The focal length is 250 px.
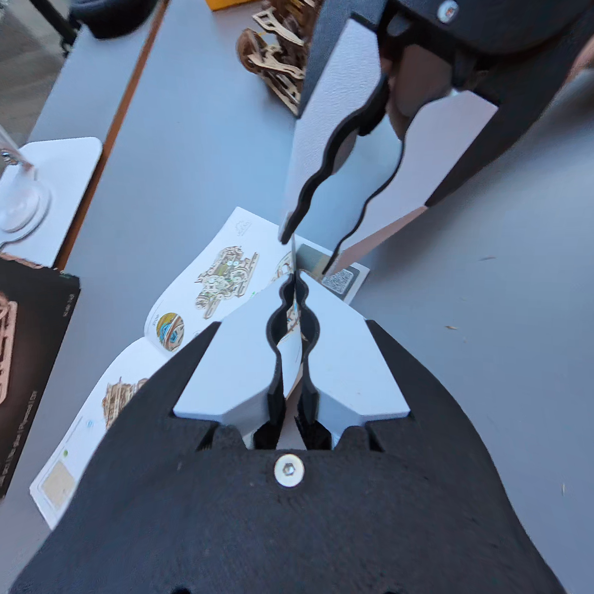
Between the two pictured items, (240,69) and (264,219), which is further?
(240,69)

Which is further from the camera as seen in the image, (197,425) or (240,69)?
(240,69)

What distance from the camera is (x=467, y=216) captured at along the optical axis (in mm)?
188

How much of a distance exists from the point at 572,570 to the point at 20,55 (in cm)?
418.7

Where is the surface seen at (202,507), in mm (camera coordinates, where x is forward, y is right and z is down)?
(45, -17, 38)

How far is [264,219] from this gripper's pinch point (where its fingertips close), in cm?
10.1

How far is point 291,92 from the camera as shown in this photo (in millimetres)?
240

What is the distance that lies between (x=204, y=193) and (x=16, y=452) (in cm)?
28.8

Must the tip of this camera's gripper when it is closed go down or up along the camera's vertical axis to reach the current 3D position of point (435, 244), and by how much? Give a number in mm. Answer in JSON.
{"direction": "up", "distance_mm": 25}

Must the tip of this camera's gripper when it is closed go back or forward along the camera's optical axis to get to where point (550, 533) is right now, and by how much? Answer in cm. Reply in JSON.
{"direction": "back", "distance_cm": 2.1}

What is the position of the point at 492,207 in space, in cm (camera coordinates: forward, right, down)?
(18.5, 14.5, -6.7)

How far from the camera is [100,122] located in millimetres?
334

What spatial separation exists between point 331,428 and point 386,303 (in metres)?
0.129

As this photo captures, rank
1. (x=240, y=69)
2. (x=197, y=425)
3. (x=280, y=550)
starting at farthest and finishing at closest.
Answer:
1. (x=240, y=69)
2. (x=197, y=425)
3. (x=280, y=550)

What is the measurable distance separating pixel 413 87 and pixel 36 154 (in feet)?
1.569

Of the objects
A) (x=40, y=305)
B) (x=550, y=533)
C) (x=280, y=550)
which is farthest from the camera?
(x=40, y=305)

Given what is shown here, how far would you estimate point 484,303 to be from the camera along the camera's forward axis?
0.555 ft

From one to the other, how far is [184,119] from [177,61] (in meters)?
0.112

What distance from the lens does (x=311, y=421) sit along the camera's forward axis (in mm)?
157

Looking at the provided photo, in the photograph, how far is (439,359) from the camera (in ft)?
0.547

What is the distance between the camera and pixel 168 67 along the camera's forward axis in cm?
33.1

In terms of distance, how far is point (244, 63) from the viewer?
248 mm

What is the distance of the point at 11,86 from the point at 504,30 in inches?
146.36

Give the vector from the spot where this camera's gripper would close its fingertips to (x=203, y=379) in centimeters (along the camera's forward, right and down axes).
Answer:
(-7.9, -2.7, 3.9)

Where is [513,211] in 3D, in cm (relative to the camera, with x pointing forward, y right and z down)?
(18.1, 15.7, -6.2)

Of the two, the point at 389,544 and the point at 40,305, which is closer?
the point at 389,544

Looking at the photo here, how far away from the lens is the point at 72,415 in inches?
8.66
